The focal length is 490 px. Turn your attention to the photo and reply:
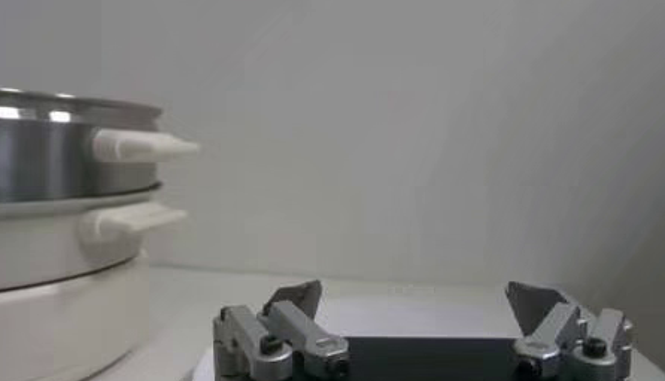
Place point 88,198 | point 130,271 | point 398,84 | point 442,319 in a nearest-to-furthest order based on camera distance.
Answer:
point 88,198 < point 130,271 < point 442,319 < point 398,84

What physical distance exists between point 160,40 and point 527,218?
595 mm

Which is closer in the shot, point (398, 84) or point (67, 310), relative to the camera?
point (67, 310)

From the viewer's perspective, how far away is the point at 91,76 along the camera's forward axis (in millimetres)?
743

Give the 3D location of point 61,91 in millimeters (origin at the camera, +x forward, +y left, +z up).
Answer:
(749, 386, 144)

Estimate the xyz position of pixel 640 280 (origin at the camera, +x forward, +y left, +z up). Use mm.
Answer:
(710, -481, -142)

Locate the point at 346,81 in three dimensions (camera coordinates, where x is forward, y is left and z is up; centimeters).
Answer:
(70.5, -2.2, 15.8)

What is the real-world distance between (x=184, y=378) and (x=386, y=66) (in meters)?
0.476

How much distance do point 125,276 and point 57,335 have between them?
2.79 inches

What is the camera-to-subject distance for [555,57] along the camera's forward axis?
0.675 meters

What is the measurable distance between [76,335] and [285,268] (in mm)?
372

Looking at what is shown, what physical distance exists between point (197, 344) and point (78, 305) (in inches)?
5.32

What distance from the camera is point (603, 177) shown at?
2.275 feet

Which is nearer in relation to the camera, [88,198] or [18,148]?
[18,148]

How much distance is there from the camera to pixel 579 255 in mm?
712

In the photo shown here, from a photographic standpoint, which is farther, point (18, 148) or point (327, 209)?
point (327, 209)

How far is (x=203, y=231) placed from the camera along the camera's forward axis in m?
0.750

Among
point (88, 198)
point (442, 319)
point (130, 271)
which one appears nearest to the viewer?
point (88, 198)

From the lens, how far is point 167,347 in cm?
48.7

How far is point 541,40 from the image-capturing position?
674 mm

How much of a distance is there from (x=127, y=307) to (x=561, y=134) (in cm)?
59.9

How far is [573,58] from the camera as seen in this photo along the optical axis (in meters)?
0.673

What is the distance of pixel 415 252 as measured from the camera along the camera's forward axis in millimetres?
728
